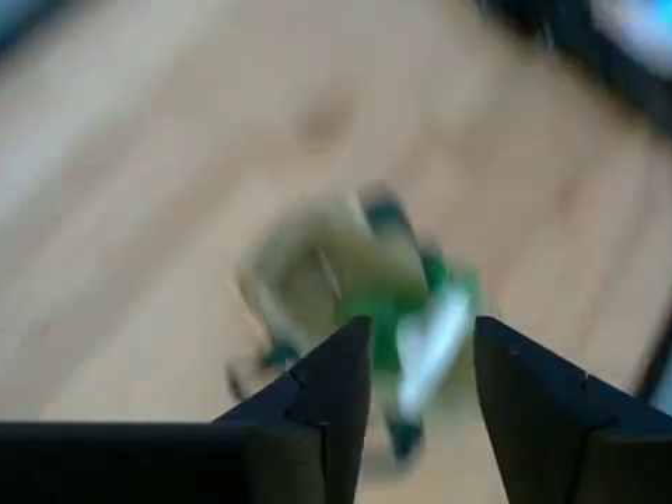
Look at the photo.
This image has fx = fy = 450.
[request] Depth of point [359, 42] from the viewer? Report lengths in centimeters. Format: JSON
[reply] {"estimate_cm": 52.7}
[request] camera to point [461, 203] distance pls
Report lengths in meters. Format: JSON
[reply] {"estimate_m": 0.497}
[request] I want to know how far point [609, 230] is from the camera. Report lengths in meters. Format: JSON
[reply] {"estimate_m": 0.513}
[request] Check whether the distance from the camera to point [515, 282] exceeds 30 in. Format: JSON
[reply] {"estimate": false}
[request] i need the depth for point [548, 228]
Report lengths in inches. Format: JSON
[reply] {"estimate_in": 19.8}
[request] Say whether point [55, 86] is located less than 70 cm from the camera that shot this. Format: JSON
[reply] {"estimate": true}
